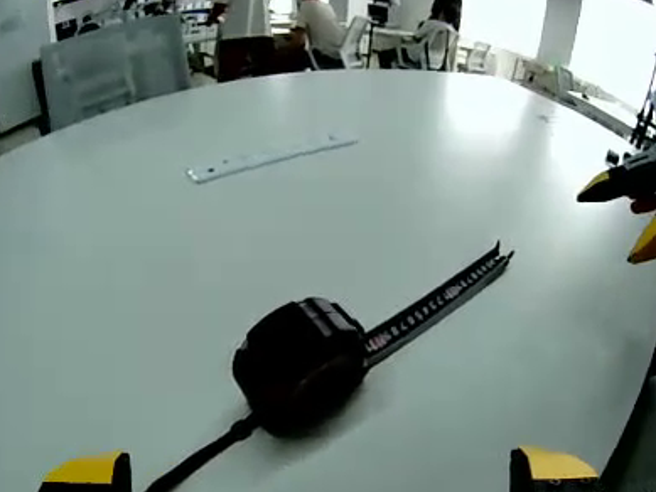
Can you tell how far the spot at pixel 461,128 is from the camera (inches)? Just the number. 29.4
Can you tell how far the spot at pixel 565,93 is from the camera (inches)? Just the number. 96.2
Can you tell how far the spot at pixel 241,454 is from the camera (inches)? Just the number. 8.1
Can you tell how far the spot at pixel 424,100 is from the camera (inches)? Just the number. 35.8
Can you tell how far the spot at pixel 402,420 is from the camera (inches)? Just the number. 9.1
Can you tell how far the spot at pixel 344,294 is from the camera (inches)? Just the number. 12.8
